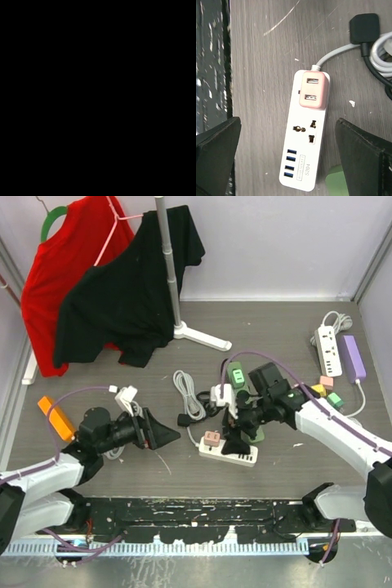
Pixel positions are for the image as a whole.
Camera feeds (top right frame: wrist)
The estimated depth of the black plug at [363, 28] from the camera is 219 mm.
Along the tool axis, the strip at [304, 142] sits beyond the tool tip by 24 mm.
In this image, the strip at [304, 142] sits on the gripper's right.
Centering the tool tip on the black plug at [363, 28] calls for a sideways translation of 96 mm to the right.
